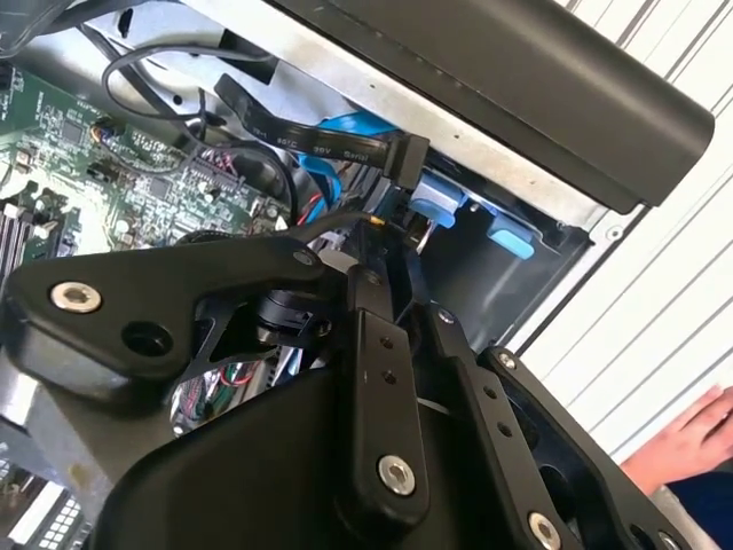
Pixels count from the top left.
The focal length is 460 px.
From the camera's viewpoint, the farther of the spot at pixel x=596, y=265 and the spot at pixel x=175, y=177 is the spot at pixel x=175, y=177.
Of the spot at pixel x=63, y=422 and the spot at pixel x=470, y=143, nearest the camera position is the spot at pixel x=63, y=422.
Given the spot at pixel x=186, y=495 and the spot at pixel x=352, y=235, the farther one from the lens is the spot at pixel x=352, y=235.
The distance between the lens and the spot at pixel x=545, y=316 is 16.3 cm.
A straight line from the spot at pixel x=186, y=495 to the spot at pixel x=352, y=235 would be 10.5 cm long.
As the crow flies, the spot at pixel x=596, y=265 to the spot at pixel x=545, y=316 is 2.5 cm.
